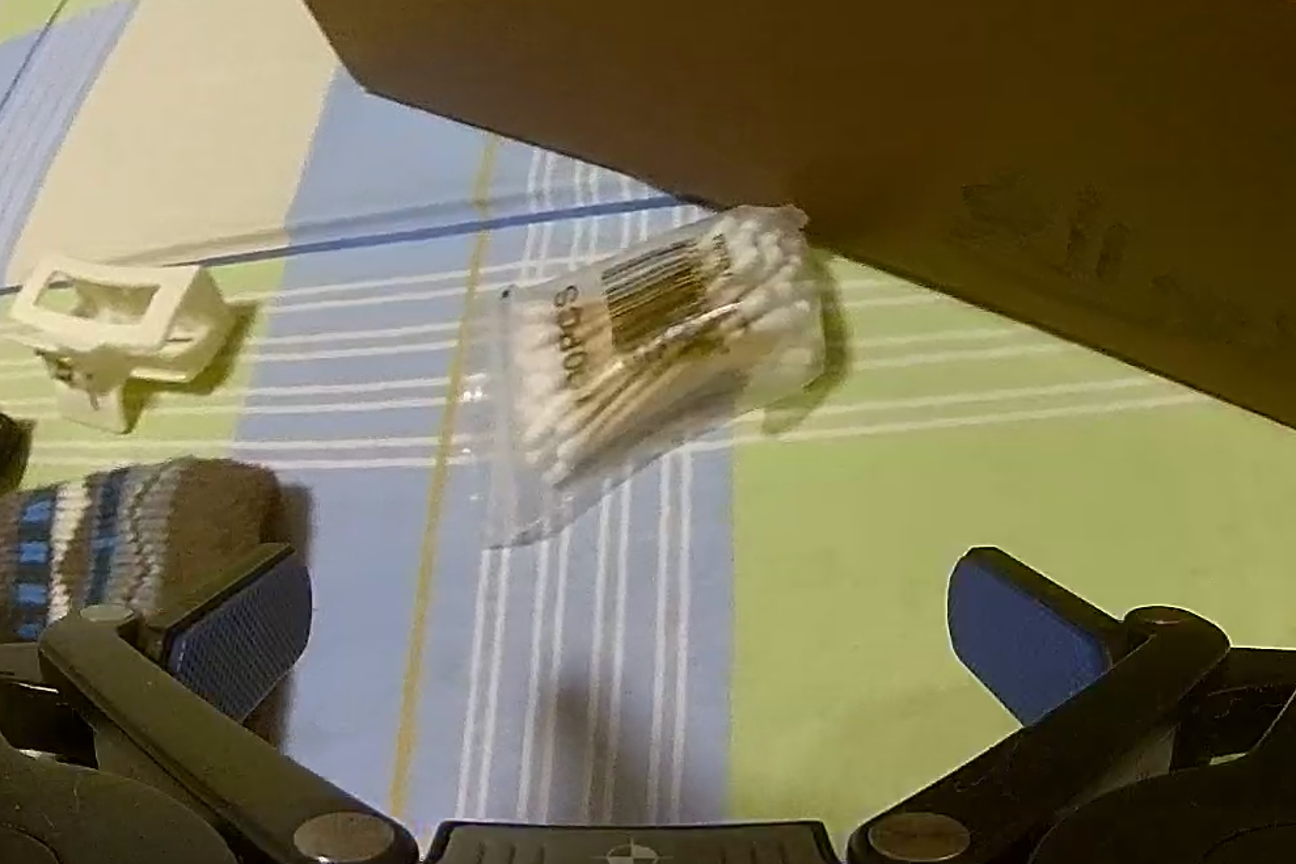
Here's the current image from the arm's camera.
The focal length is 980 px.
### Do you know how wide the cotton swab packet at pixel (695, 327) is?
roughly 1.9 in

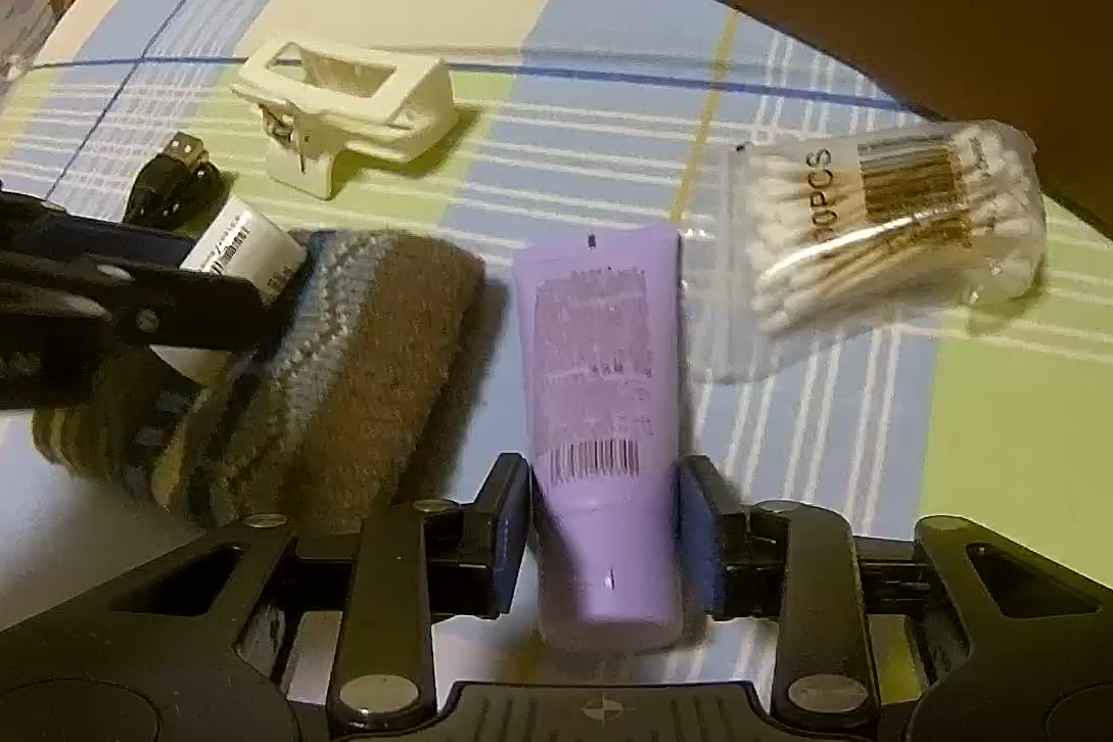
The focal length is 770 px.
### Do you know how wide the purple tube at pixel (595, 299) is?
roughly 1.1 in

